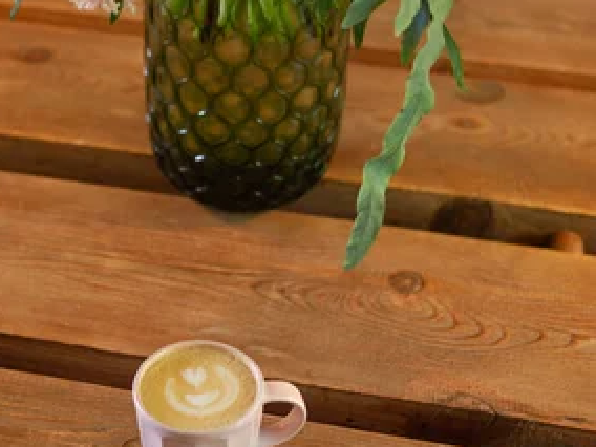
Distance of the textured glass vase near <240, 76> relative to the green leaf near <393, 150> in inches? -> ~10.5 inches.
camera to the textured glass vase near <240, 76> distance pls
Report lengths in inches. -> ~51.2 inches.
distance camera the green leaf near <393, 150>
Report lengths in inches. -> ~41.5 inches.
